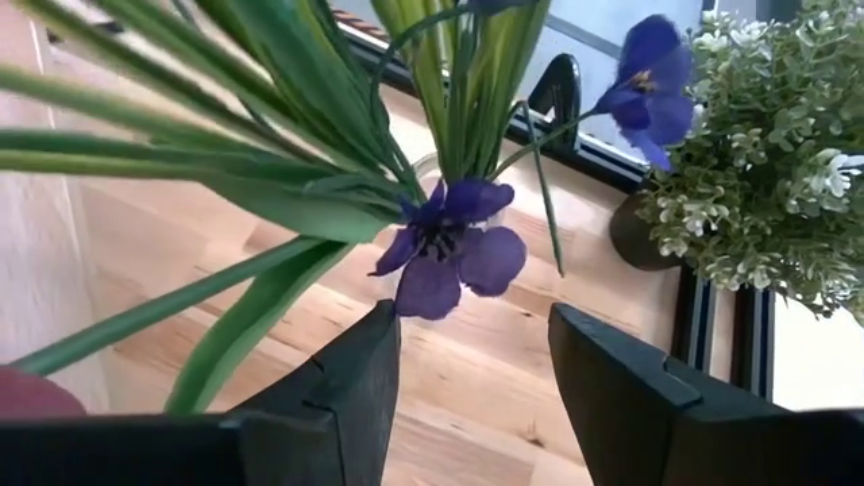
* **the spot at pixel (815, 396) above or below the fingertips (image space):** below
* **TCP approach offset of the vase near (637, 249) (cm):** 23.2
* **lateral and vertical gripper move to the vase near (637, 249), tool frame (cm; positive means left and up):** (-14.8, -7.2)
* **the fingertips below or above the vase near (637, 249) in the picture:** below
